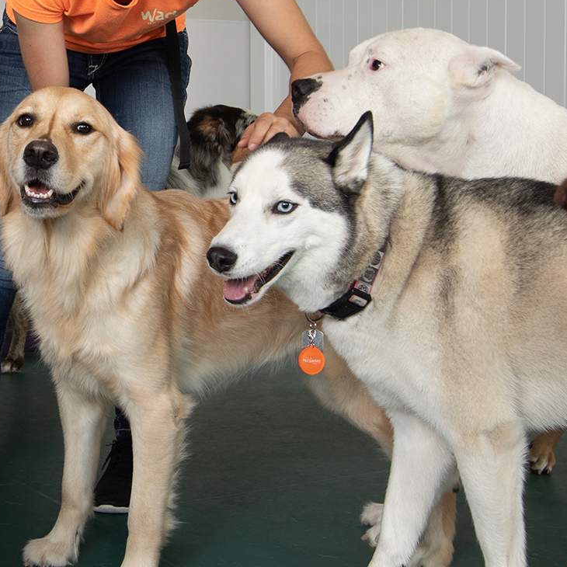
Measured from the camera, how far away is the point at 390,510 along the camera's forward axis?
6.05 ft

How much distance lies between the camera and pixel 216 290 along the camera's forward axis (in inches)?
88.9

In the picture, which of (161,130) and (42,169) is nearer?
(42,169)

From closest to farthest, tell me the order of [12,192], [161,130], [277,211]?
1. [277,211]
2. [12,192]
3. [161,130]

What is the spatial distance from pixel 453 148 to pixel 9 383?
2.76 metres

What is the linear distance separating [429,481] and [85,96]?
1336mm

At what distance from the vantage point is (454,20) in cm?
544

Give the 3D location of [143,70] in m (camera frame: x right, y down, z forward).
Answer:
(-0.47, -0.71, 2.46)

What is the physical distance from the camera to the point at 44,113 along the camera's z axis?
6.23 feet

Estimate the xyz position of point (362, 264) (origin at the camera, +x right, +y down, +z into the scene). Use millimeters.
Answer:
(183, -44, 1716)

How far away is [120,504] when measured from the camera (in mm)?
2405

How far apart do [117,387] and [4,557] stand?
0.61m

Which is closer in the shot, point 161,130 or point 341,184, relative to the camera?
point 341,184

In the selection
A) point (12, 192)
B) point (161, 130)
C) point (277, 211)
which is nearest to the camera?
point (277, 211)

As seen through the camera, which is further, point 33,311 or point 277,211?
point 33,311

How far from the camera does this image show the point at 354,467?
2.81 meters

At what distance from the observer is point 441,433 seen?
1677 millimetres

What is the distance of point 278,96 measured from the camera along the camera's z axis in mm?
7052

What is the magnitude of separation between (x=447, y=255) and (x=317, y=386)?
0.86 metres

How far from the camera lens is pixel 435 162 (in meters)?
2.25

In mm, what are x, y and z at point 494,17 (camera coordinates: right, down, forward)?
(1471, -1856, 5203)

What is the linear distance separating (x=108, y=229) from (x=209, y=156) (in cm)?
193

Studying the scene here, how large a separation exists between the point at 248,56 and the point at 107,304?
5.78 meters
